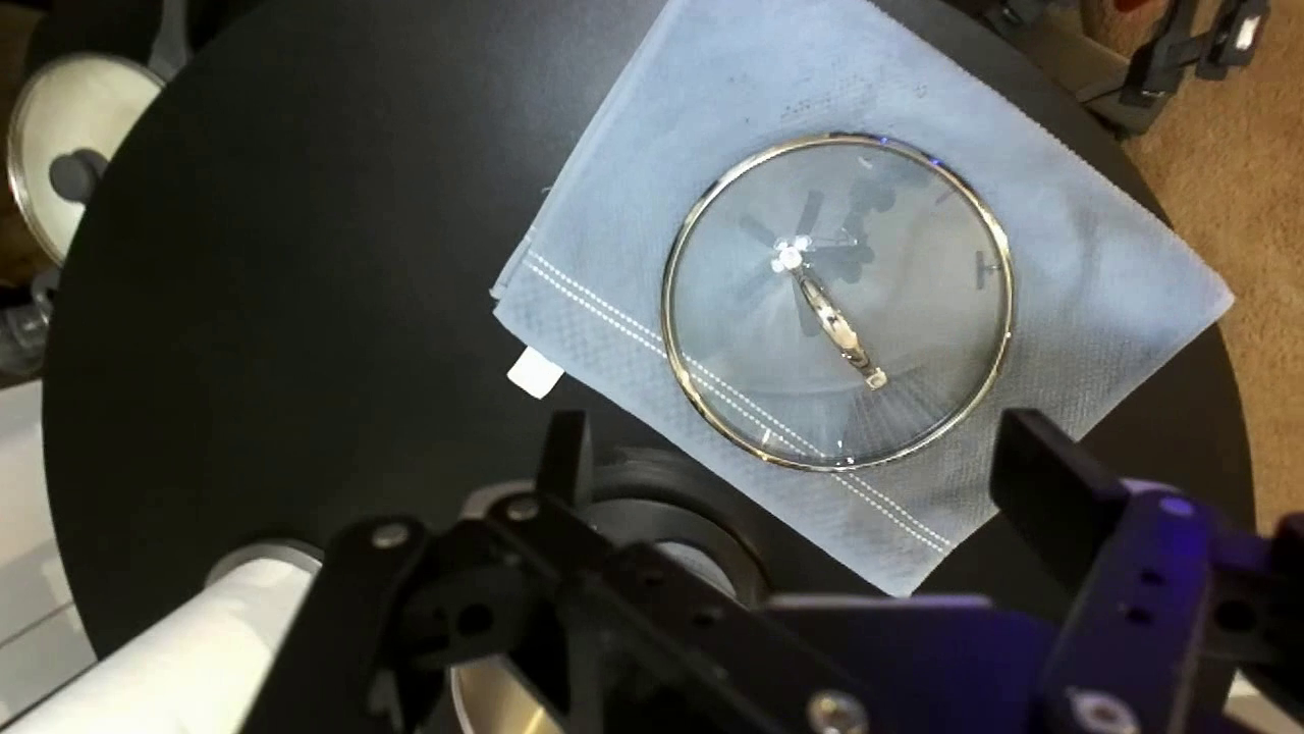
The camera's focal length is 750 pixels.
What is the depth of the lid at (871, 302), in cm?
53.1
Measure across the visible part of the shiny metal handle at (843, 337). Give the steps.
True size ≈ 10.3 cm
Edge pixels: (794, 270), (880, 387)
Size in pixels = √((880 - 794)² + (387 - 270)²) = 145 px
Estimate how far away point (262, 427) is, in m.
0.665
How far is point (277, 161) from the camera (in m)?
0.600
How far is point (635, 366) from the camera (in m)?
0.588
